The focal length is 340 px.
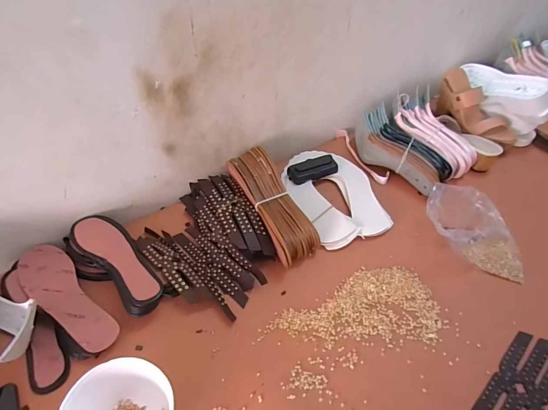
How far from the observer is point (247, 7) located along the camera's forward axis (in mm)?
540

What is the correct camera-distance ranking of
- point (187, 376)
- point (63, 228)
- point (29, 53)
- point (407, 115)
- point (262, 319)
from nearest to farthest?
point (29, 53)
point (187, 376)
point (262, 319)
point (63, 228)
point (407, 115)

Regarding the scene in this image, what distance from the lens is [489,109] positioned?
84.5 cm

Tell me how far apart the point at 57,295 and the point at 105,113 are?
296mm

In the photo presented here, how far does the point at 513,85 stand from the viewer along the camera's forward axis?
78.6 cm

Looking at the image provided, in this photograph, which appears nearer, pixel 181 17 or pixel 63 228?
pixel 181 17

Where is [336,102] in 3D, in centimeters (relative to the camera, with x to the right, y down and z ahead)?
(14.2, -23.3, 78.2)

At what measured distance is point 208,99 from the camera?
605 mm

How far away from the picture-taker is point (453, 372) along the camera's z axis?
19.36 inches

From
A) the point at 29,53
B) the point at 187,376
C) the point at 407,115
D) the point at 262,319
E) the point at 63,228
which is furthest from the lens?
the point at 407,115

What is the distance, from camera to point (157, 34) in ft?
1.61

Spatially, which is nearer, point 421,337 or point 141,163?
point 421,337

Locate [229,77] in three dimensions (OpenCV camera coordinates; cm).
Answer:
(-7.7, -22.3, 59.7)

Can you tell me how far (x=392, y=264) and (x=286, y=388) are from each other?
0.28 m

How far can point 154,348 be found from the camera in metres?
0.51

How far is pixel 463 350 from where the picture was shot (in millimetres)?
513

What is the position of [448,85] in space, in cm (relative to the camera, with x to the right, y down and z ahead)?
(42.0, -28.9, 82.8)

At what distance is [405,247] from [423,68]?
50.3 centimetres

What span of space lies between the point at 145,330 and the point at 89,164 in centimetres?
28.3

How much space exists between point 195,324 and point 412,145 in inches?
22.04

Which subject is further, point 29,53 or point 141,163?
point 141,163

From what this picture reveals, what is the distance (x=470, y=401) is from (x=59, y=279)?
2.096ft

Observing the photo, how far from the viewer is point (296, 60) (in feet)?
2.12
